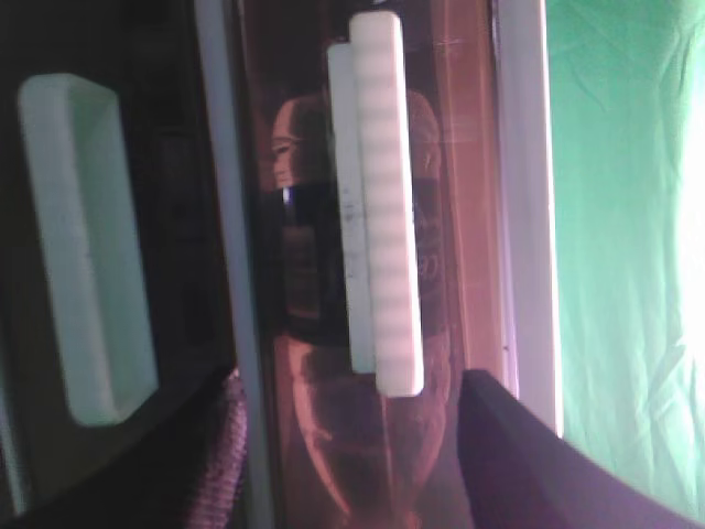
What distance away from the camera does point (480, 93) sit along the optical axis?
16.5cm

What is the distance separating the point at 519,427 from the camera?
9.0 centimetres

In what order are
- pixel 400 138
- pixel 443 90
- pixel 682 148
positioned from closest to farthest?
pixel 400 138, pixel 443 90, pixel 682 148

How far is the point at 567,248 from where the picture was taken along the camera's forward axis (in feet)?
1.31

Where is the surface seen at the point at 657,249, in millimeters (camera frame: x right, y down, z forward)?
(217, 3, 391)

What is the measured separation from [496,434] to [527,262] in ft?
0.29

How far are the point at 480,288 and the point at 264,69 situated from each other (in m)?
0.10

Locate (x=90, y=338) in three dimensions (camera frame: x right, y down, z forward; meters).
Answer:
(-0.077, 0.027, 0.159)

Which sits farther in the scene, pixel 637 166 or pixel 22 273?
pixel 637 166

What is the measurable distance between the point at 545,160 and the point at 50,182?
145mm

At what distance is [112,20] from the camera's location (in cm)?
17.1

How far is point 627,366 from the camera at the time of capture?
16.02 inches

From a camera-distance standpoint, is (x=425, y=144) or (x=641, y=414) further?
(x=641, y=414)

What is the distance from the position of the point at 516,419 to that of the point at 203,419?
5.3 cm

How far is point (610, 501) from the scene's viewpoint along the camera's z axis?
7.0 cm

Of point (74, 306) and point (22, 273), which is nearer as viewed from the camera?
point (74, 306)

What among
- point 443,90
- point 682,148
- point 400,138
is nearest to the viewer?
point 400,138

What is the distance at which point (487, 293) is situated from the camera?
0.567 feet

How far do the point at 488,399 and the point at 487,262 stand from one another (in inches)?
3.04

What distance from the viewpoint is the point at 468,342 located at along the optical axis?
0.18 metres

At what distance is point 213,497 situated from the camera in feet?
0.31

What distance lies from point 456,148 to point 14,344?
164mm

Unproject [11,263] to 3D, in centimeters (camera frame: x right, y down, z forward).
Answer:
(-11.6, 0.6, 18.4)
